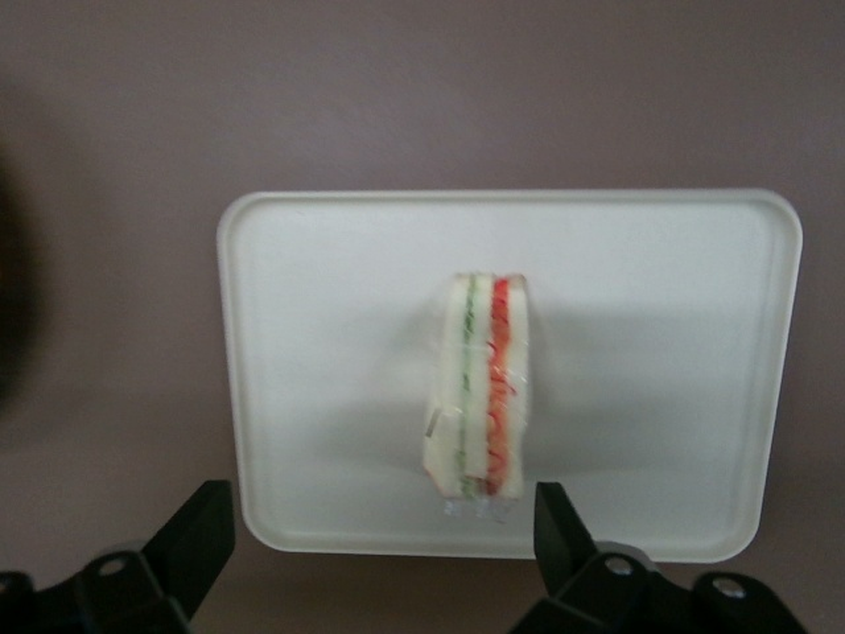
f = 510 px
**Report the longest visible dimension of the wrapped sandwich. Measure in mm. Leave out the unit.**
145

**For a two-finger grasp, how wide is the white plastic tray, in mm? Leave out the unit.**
269

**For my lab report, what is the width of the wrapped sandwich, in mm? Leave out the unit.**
55

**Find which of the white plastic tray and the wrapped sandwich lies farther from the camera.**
white plastic tray

